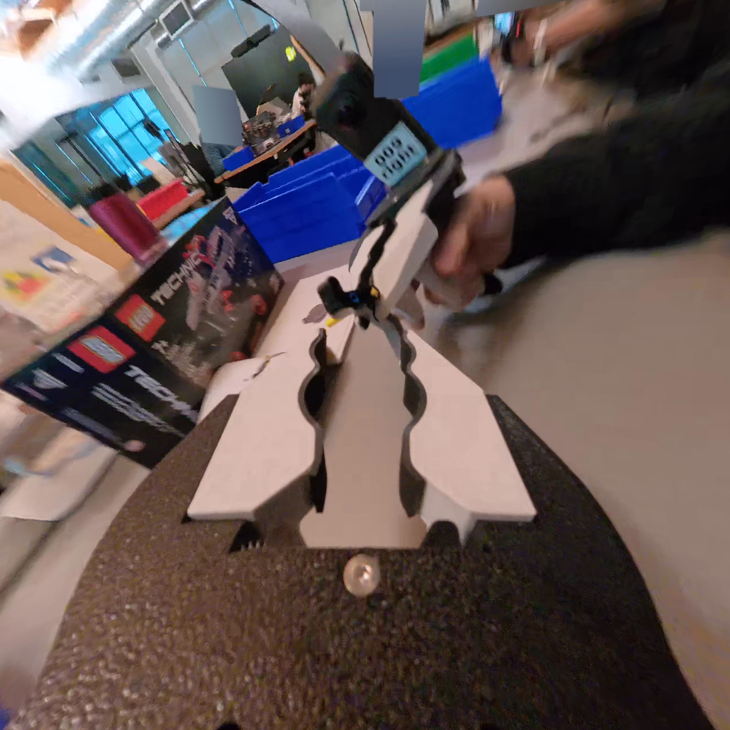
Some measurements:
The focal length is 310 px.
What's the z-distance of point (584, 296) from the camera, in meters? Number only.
0.238

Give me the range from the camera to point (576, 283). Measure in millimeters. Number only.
250

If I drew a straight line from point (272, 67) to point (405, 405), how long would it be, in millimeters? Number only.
6347

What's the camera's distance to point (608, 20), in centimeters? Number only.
69.5

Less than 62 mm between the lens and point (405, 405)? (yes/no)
no

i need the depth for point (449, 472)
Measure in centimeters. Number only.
7.1

